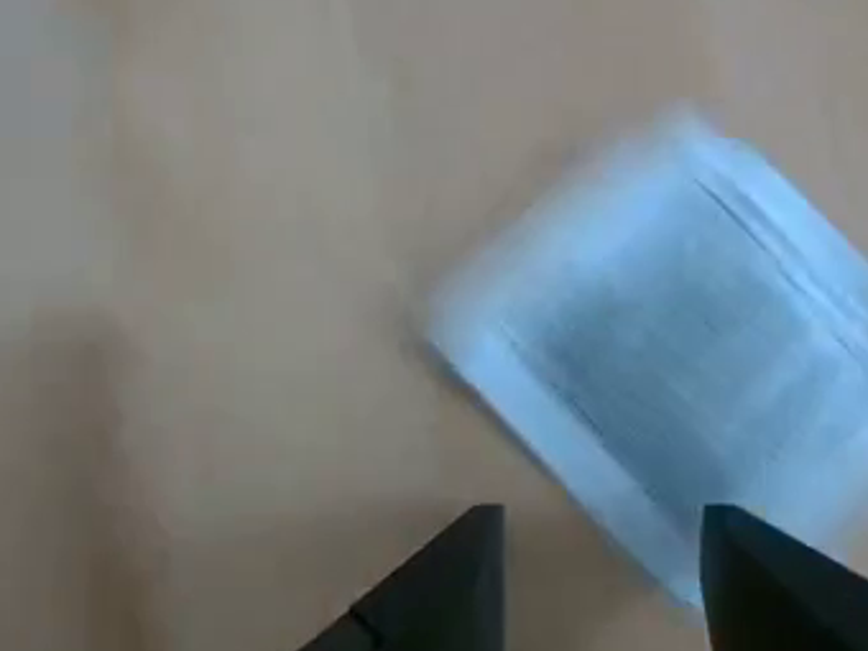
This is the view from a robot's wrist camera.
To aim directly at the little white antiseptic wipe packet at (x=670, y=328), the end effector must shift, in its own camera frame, up.
